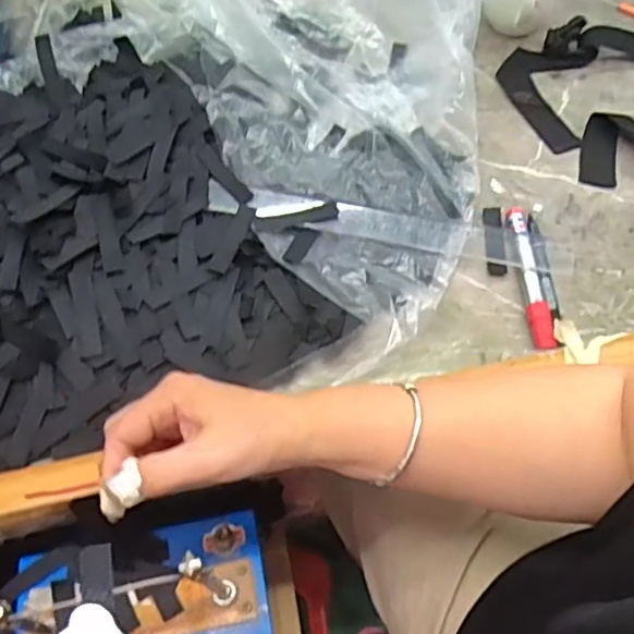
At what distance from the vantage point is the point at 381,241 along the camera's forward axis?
522 mm

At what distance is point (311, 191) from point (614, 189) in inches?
10.58

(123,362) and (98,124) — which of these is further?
(98,124)

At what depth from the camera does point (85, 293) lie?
49.1cm

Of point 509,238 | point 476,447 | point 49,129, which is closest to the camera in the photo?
point 476,447

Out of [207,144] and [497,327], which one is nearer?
[497,327]

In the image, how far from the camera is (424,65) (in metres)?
0.649

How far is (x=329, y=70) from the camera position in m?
0.642

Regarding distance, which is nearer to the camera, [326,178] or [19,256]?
[19,256]

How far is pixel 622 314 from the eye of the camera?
1.615 feet

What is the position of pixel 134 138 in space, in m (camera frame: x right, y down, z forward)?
(-0.159, -0.155, 0.560)

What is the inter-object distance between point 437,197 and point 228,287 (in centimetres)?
19.4

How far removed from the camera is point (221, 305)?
0.500m

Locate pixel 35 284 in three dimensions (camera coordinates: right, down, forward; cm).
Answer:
(-21.6, -2.5, 49.4)

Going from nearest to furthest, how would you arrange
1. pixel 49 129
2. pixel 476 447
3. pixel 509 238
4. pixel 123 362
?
pixel 476 447, pixel 123 362, pixel 509 238, pixel 49 129

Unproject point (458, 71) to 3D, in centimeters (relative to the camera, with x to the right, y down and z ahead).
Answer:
(12.6, -22.0, 57.6)

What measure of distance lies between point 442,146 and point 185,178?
0.760ft

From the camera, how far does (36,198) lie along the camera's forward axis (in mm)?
531

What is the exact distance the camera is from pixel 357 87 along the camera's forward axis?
624mm

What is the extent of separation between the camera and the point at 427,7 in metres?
0.593

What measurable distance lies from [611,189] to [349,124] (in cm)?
24.1

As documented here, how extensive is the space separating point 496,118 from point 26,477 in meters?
0.512
